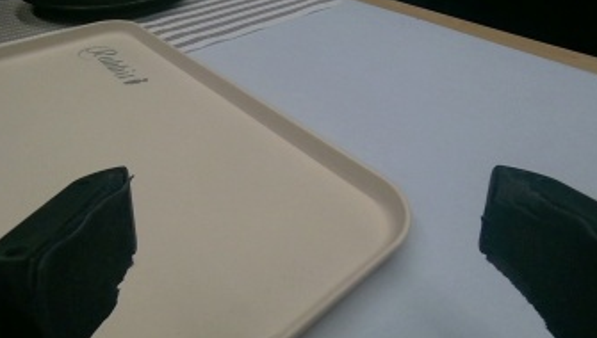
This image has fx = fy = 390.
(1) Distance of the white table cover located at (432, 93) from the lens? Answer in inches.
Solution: 13.0 in
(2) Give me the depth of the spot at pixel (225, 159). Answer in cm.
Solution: 24.7 cm
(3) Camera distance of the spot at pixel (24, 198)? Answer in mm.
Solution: 212 mm
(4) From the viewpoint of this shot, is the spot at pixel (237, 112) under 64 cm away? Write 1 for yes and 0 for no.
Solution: 1
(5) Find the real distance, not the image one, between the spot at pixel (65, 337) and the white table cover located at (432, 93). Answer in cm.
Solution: 32.1 cm
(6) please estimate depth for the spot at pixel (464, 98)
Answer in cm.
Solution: 32.6 cm
